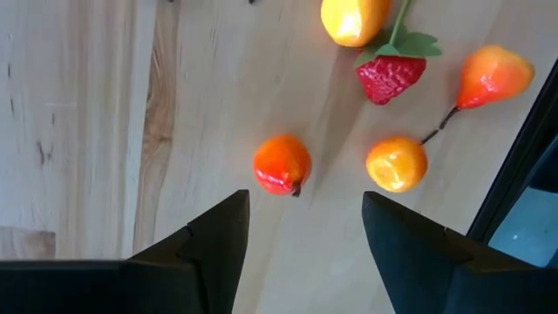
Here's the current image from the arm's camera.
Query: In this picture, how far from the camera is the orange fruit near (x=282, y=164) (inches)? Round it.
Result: about 6 in
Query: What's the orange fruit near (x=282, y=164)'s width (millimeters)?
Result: about 31 mm
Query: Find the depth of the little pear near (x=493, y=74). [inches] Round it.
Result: about 6 in
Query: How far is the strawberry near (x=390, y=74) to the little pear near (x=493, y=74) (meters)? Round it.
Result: about 0.06 m
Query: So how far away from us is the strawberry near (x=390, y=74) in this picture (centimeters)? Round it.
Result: about 13 cm
